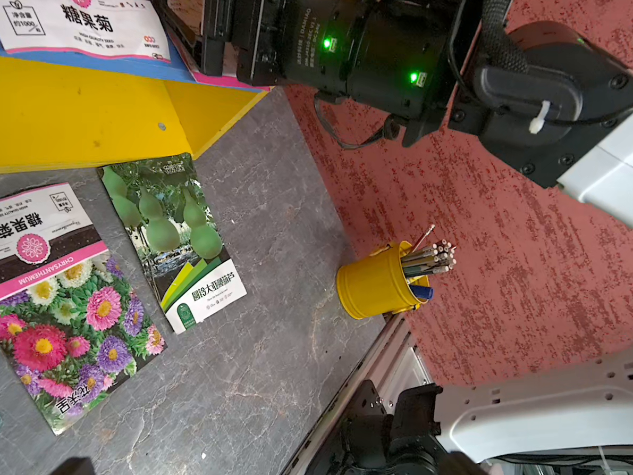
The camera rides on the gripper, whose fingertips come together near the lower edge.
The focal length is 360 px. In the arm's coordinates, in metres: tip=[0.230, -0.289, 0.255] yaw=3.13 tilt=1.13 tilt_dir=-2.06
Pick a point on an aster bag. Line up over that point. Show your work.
Aster bag: pixel (30, 261)
Going straight down, the gripper lands at: (27, 465)
Gap right in the image ≈ -0.035 m
Gap up in the image ≈ 0.139 m
Image right, in the arm's axes = (cos(yaw), sin(yaw)) = (cos(3.13), sin(3.13)) = (-1.000, 0.012)
Image up, in the arm's axes = (-sin(yaw), cos(yaw)) = (-0.012, -1.000)
Move = gap right × image right + gap up × image up = -0.035 × (-1.000, 0.012) + 0.139 × (-0.012, -1.000) = (0.033, -0.139) m
Target = tip + move = (0.230, -0.289) + (0.033, -0.139) = (0.263, -0.428) m
Length of the move = √(0.033² + (-0.139)²) = 0.143 m
Lined up already (within 0.02 m)? 0.143 ≥ 0.02, so no
